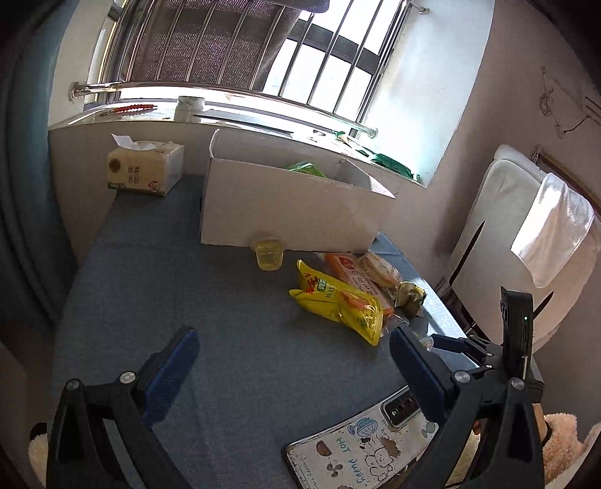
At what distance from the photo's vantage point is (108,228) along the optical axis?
0.250 metres

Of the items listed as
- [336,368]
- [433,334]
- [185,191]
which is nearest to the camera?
[336,368]

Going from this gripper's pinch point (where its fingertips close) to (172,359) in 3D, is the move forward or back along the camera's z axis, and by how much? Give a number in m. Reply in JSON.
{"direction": "back", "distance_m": 0.051}

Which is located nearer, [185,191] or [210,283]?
[210,283]

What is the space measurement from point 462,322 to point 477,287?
23.76 inches

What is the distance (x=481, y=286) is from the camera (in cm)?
66.5

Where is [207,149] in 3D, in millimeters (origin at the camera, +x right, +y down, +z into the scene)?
(-194, -243, 435)

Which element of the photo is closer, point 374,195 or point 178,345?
point 178,345

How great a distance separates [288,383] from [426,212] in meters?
0.859

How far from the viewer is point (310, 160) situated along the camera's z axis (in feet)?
1.516

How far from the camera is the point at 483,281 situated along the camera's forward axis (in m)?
0.650

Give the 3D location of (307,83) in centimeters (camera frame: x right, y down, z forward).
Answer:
(4.4, -72.4, 74.3)

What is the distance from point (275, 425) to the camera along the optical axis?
153mm

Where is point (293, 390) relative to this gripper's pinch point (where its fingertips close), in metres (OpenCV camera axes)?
(-0.003, 0.080, 0.053)

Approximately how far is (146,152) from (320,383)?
41.4 centimetres

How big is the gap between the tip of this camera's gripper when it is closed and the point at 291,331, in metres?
0.112

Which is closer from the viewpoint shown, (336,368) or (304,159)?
(336,368)

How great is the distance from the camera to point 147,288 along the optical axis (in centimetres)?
21.0

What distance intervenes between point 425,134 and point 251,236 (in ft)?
2.669

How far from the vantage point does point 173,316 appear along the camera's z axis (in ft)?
0.653

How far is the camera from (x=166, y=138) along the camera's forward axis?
0.386 m

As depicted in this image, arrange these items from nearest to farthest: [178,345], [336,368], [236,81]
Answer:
[178,345] < [336,368] < [236,81]

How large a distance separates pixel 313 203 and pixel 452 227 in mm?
961

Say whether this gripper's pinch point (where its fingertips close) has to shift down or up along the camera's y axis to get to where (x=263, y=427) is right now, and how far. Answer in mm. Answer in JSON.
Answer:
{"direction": "down", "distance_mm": 98}

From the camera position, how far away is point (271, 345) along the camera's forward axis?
21.4cm

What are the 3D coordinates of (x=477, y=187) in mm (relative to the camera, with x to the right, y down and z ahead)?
(841, -342, 787)

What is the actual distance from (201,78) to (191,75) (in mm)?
45
